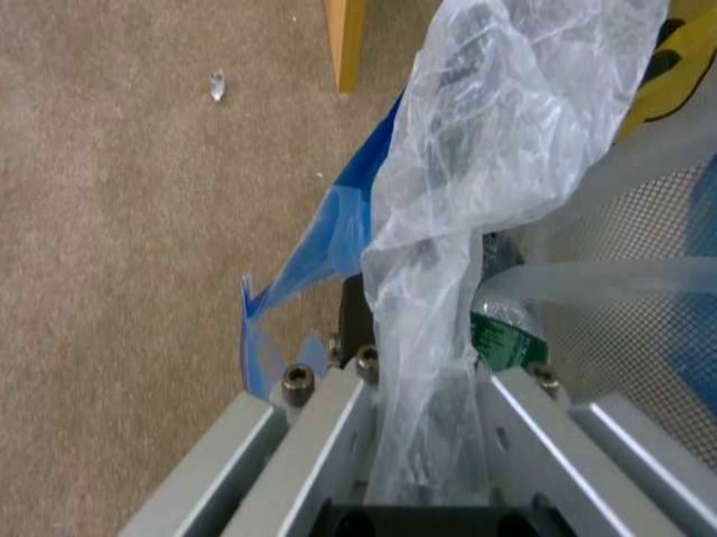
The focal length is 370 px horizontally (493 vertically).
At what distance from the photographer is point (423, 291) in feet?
0.331

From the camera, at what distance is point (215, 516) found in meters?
0.064

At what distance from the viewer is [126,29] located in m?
0.528

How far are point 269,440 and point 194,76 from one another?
540 millimetres

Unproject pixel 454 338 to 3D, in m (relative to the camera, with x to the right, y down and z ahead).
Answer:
(0.026, 0.014, 0.098)

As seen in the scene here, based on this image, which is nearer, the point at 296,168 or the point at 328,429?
the point at 328,429

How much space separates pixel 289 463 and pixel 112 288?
17.13 inches

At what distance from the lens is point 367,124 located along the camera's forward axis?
0.527 metres

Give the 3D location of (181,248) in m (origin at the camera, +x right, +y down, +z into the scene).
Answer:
(-0.212, -0.021, 0.437)

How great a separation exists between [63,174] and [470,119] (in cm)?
52.6

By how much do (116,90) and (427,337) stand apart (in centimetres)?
56.4

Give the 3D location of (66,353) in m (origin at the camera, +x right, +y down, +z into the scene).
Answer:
(-0.310, 0.066, 0.385)

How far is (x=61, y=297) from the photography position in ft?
1.322

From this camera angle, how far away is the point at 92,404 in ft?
1.227

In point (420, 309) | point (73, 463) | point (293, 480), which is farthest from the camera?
point (73, 463)

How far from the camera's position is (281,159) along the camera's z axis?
0.492 metres

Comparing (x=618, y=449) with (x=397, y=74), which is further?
(x=397, y=74)

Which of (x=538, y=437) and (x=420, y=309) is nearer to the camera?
(x=538, y=437)

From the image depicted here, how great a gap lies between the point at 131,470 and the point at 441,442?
38.1 centimetres

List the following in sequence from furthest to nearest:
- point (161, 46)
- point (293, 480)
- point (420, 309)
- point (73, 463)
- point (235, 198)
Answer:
point (161, 46), point (235, 198), point (73, 463), point (420, 309), point (293, 480)

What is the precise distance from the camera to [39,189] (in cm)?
43.7

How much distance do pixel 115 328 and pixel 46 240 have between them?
0.401ft

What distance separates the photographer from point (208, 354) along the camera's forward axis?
40.4 centimetres
